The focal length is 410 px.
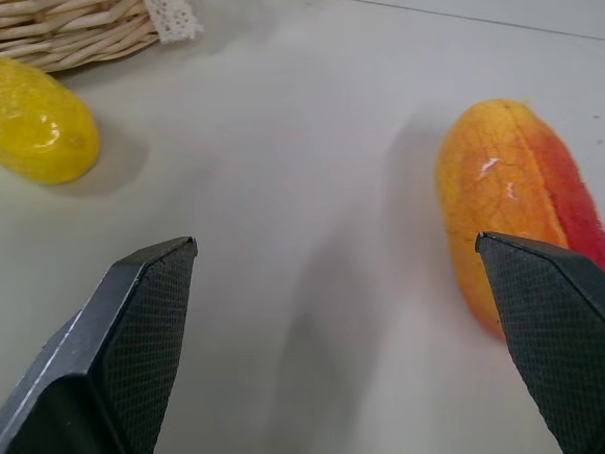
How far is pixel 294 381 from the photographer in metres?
0.131

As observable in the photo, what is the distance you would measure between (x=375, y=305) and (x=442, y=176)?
0.061 metres

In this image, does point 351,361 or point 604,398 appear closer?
point 604,398

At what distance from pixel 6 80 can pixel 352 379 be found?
175 millimetres

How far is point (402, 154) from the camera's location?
20.2 cm

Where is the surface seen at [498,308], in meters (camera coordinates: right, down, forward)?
(0.045, 0.019, 0.094)

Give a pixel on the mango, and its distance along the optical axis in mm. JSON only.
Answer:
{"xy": [524, 210], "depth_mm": 126}

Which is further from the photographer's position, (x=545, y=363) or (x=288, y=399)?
(x=288, y=399)

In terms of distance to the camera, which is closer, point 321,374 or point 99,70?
point 321,374

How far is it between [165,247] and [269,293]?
67 millimetres

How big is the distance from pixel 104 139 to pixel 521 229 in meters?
0.188

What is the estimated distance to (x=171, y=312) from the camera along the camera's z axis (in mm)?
83

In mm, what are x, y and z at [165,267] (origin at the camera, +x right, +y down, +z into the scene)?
(-27, 8, 80)

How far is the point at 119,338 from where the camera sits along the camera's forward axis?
61mm

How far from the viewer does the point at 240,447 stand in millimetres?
116

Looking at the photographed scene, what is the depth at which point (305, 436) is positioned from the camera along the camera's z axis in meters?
0.120

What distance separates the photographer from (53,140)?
0.530ft

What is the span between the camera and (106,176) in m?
0.187
